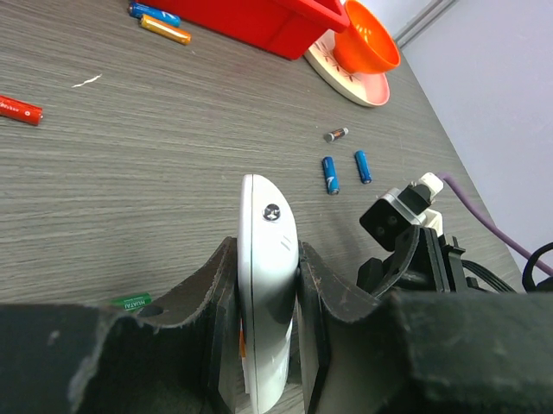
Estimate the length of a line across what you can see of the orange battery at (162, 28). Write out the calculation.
Real span: about 4.1 cm
Endpoints: (141, 19), (189, 40)
Span in pixels = sqrt((189 - 141)^2 + (40 - 19)^2) = 52 px
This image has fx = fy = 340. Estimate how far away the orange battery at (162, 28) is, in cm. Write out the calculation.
Distance from the camera = focal length * real span / span in pixels = 340 * 4.1 / 52 = 26.8 cm
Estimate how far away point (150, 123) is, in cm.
24.3
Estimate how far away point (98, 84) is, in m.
0.23
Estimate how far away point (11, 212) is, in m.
0.17
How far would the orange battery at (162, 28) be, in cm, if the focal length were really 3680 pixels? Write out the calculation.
Distance from the camera = focal length * real span / span in pixels = 3680 * 4.1 / 52 = 290.2 cm
